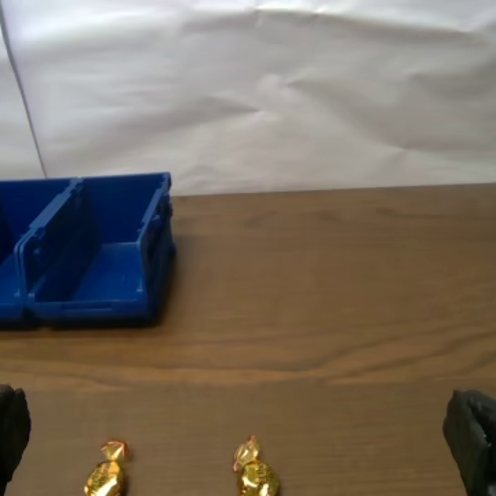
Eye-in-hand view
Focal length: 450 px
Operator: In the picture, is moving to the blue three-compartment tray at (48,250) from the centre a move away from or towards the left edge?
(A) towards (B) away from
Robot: A
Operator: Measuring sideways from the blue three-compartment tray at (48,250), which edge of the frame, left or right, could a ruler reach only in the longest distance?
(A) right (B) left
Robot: A
